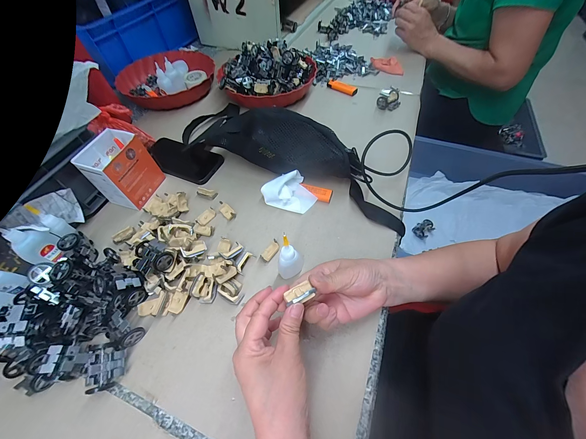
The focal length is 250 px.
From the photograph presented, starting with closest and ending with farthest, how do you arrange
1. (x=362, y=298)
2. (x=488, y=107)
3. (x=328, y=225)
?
(x=362, y=298) < (x=328, y=225) < (x=488, y=107)

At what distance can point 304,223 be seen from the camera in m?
0.407

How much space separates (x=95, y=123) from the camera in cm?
49.7

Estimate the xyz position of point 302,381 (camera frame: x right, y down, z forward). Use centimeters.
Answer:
(0.8, 13.7, 20.9)

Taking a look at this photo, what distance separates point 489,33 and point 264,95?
578 millimetres

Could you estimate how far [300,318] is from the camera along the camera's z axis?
0.783 feet

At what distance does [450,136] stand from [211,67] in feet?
2.459

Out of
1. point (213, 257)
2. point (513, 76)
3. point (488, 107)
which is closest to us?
point (213, 257)

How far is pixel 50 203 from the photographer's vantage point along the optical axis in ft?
1.194

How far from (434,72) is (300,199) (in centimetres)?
74.0

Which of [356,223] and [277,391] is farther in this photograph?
[356,223]

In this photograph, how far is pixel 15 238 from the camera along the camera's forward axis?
33.5cm

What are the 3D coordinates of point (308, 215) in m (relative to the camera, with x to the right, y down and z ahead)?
(0.026, -0.007, 0.416)

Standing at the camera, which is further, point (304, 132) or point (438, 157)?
point (438, 157)

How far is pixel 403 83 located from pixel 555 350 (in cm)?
65.8

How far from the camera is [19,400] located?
10.98 inches

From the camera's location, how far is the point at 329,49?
2.438ft

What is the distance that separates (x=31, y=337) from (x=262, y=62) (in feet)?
2.144

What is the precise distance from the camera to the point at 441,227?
685 mm

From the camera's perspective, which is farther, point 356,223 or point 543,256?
point 356,223

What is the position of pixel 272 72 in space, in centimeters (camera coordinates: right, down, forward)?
(-4.7, -34.1, 57.2)

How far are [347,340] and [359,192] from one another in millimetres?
231

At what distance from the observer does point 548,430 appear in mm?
140
